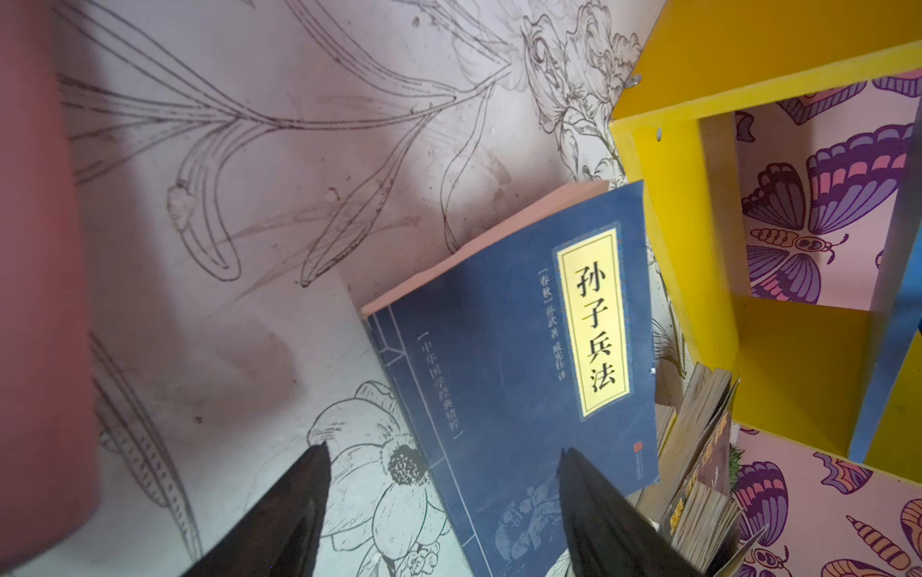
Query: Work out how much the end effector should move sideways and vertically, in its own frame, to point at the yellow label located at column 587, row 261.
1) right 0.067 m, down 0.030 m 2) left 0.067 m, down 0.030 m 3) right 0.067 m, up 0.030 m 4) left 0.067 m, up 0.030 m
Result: 3) right 0.067 m, up 0.030 m
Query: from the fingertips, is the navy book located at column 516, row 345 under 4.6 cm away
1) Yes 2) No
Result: 2) No
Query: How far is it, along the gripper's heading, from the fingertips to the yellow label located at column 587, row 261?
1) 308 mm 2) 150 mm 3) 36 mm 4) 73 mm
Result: 4) 73 mm
